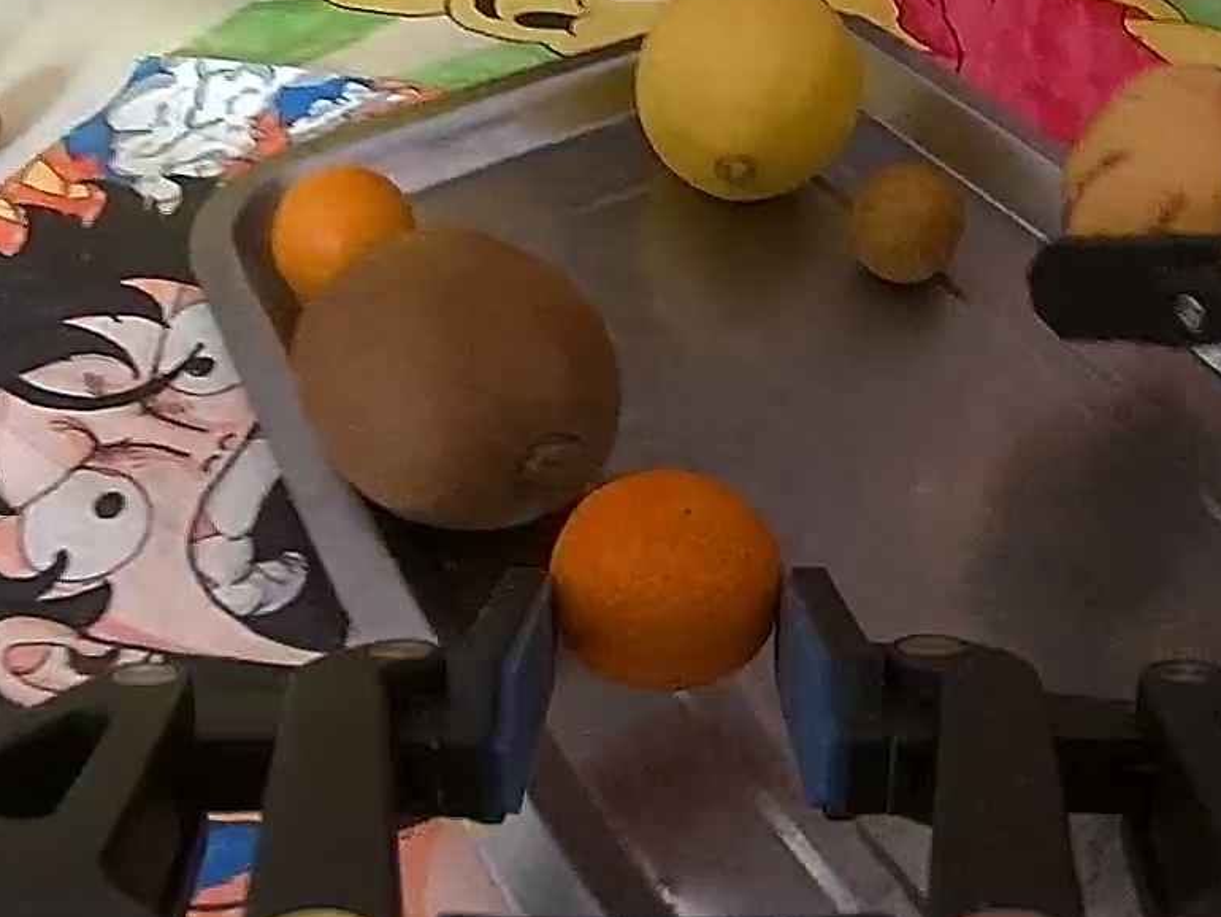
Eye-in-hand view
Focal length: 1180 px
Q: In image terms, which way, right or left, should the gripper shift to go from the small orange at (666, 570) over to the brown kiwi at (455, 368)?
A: left
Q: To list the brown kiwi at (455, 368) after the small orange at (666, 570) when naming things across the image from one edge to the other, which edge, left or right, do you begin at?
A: right
